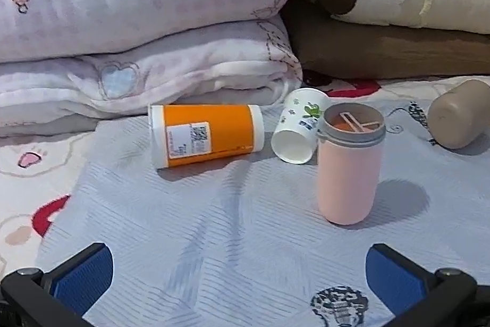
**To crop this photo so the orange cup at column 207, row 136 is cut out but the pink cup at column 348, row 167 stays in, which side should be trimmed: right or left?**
left

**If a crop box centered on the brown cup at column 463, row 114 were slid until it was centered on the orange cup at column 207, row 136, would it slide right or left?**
left

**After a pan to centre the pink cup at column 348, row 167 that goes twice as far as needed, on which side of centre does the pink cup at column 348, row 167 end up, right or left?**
left

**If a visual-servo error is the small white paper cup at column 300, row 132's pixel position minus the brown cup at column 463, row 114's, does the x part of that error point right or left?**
left

